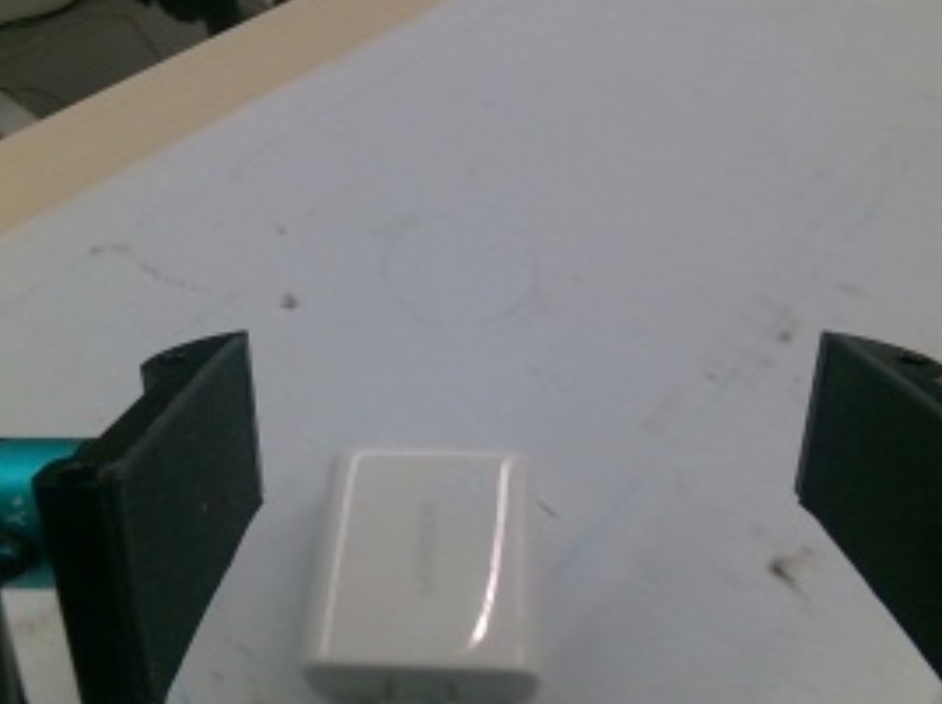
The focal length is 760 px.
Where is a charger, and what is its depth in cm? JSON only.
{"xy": [421, 579], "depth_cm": 15.3}
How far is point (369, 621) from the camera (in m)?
0.15
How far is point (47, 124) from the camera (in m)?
0.29
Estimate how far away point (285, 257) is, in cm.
24.5
